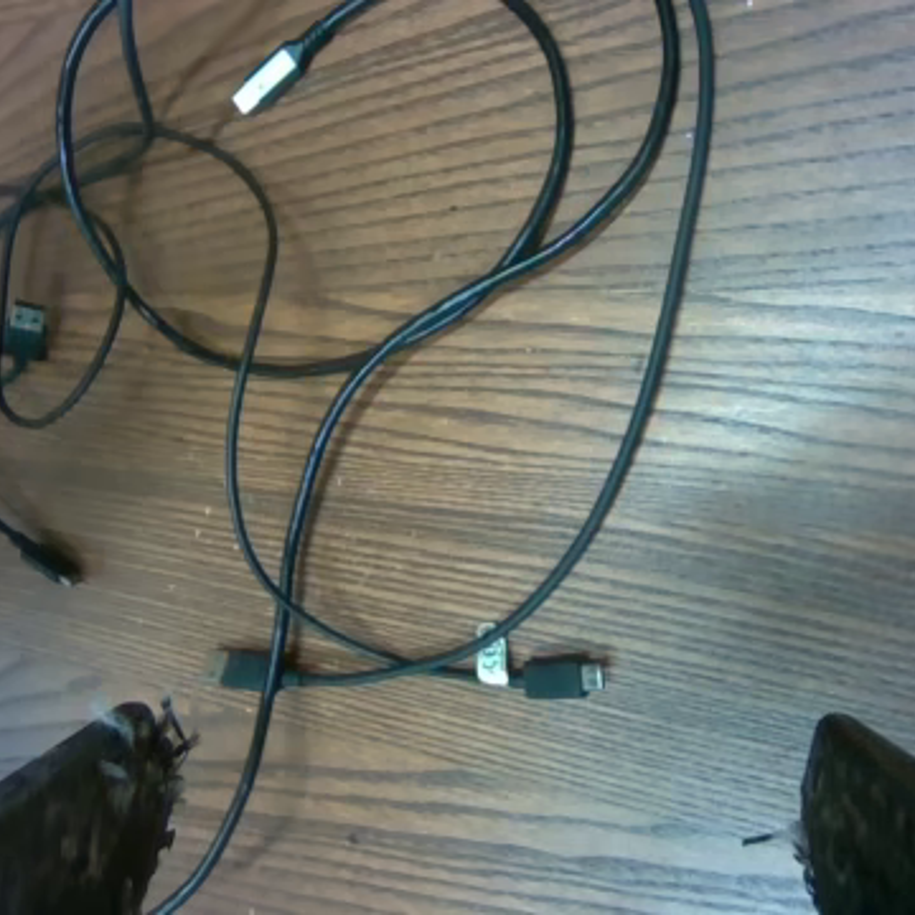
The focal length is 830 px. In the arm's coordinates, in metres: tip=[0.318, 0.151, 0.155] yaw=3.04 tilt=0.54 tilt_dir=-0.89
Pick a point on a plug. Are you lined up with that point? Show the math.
Plug: pixel (555, 677)
Spot straight below the gripper: (717, 543)
Gap right in the image ≈ -0.050 m
Gap up in the image ≈ -0.046 m
Image right, in the arm's axes = (cos(yaw), sin(yaw)) = (cos(3.04), sin(3.04)) = (-0.995, 0.101)
Image up, in the arm's axes = (-sin(yaw), cos(yaw)) = (-0.101, -0.995)
Move = gap right × image right + gap up × image up = -0.050 × (-0.995, 0.101) + (-0.046) × (-0.101, -0.995) = (0.054, 0.041) m
Target = tip + move = (0.318, 0.151) + (0.054, 0.041) = (0.372, 0.192) m
Distance to move = √(0.054² + 0.041²) = 0.068 m
Lined up (within 0.02 m)? 0.068 ≥ 0.02, so no
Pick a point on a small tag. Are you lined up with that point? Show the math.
Small tag: pixel (494, 657)
Spot straight below the gripper: (717, 543)
Gap right in the image ≈ -0.073 m
Gap up in the image ≈ -0.044 m
Image right, in the arm's axes = (cos(yaw), sin(yaw)) = (cos(3.04), sin(3.04)) = (-0.995, 0.101)
Image up, in the arm's axes = (-sin(yaw), cos(yaw)) = (-0.101, -0.995)
Move = gap right × image right + gap up × image up = -0.073 × (-0.995, 0.101) + (-0.044) × (-0.101, -0.995) = (0.077, 0.036) m
Target = tip + move = (0.318, 0.151) + (0.077, 0.036) = (0.395, 0.187) m
Distance to move = √(0.077² + 0.036²) = 0.085 m
Lined up (within 0.02 m)? 0.085 ≥ 0.02, so no
